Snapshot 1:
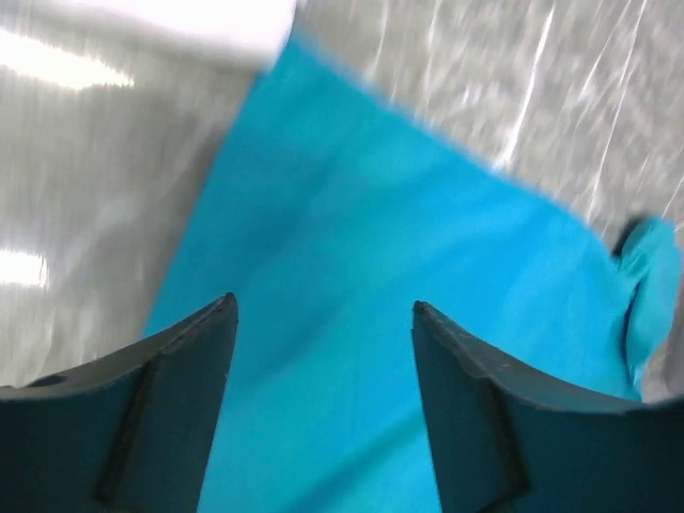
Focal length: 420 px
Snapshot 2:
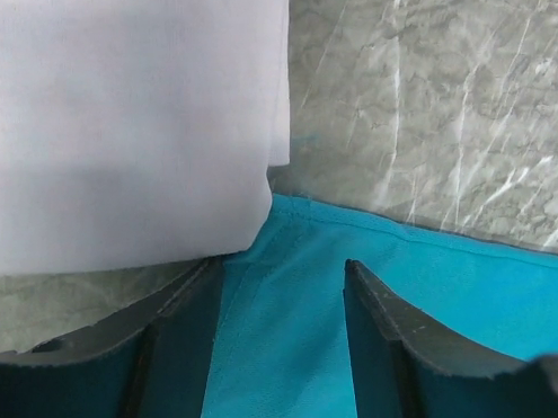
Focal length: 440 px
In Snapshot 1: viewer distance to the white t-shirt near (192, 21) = 0.163 m
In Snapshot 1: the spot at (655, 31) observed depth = 0.323 m
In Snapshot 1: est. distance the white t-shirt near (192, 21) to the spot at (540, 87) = 0.230 m
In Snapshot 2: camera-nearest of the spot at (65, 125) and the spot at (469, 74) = the spot at (65, 125)
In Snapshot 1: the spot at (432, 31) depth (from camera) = 0.232 m
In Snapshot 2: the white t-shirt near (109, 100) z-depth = 0.107 m
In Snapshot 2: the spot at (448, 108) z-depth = 0.170 m
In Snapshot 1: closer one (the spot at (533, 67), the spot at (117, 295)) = the spot at (117, 295)
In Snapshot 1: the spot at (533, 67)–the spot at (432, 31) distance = 0.089 m
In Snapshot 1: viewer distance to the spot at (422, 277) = 0.279 m
